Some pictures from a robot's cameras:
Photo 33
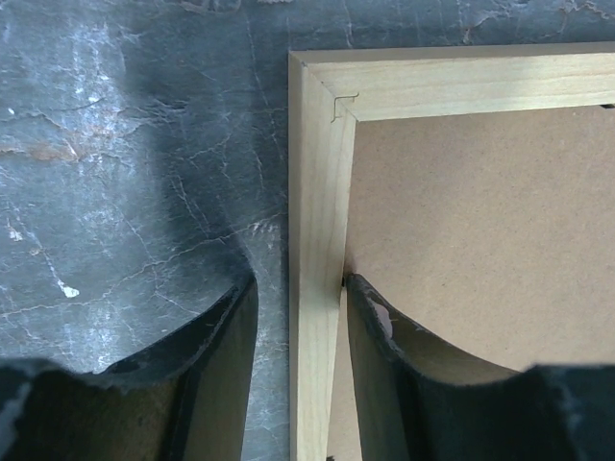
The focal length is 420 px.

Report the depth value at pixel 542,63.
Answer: 4.6 inches
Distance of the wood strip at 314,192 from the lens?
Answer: 4.9 inches
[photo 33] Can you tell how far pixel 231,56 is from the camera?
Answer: 4.2 inches
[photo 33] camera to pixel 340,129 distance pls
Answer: 4.5 inches
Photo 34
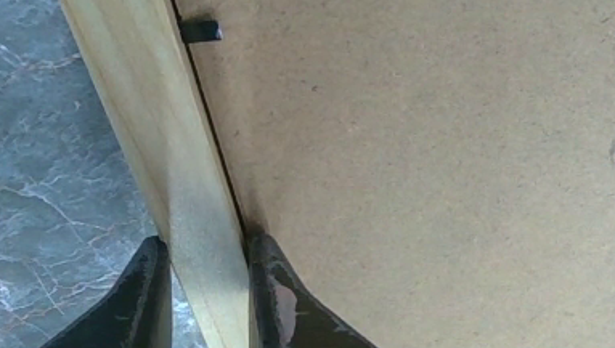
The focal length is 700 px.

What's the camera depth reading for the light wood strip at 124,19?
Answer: 4.4 inches
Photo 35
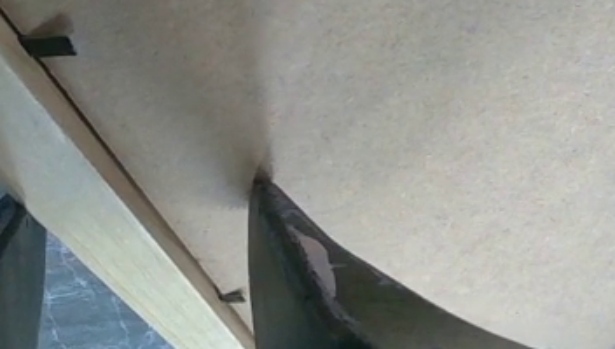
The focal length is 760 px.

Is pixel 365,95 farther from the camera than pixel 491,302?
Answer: No
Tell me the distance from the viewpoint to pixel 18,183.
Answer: 5.2 inches
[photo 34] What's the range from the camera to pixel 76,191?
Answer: 5.7 inches
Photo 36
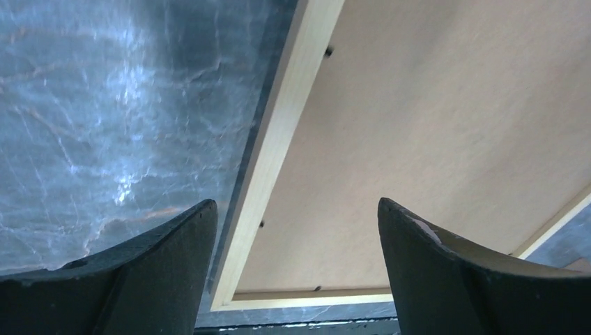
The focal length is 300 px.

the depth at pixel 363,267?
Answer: 11.5 inches
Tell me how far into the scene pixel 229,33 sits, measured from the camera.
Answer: 5.5 inches
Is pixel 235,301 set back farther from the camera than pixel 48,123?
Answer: Yes
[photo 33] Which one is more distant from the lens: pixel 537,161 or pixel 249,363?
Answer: Pixel 537,161
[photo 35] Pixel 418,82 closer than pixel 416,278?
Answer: Yes
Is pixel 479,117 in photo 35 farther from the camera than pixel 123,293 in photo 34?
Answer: Yes
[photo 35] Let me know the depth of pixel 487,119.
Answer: 6.1 inches
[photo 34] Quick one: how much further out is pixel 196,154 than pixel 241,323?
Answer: 1.5 inches
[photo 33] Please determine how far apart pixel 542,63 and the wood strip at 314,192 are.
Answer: 2.9 inches
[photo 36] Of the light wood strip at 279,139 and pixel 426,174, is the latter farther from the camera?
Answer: Yes
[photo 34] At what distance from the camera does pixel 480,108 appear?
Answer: 5.5 inches
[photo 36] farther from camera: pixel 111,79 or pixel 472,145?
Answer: Pixel 472,145
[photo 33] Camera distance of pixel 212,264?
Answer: 5.6 inches
